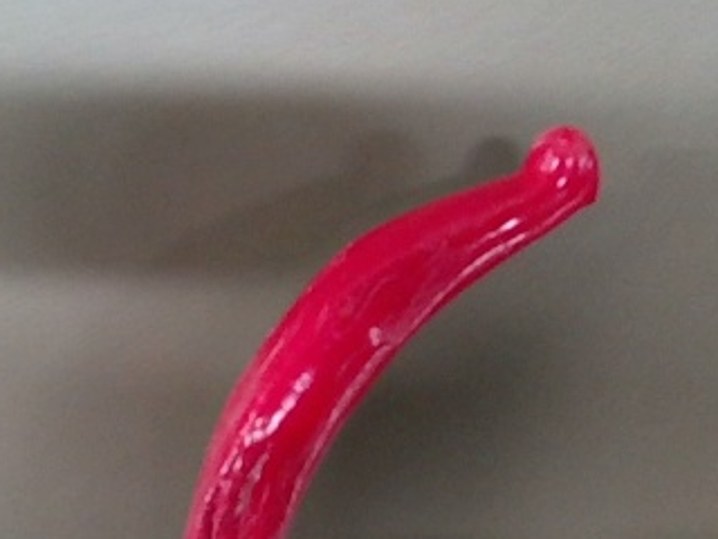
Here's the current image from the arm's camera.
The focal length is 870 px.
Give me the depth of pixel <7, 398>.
I'd say 15.2 cm.
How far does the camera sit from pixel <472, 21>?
The depth is 15.0 cm.
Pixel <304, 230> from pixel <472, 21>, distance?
Somewhere around 4.4 cm.
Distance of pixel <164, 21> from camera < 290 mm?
Yes.
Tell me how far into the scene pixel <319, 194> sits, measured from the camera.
The depth is 15.3 cm.
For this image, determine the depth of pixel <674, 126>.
Around 16.3 cm.
